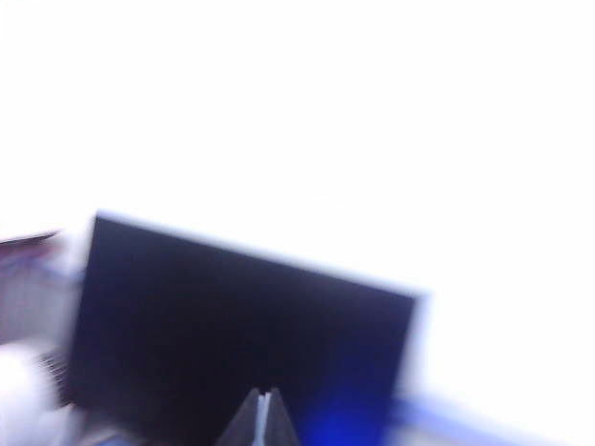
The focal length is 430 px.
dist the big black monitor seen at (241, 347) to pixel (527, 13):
534mm.
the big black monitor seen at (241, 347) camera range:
568mm.
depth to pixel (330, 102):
595mm.
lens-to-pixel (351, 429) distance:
525mm.
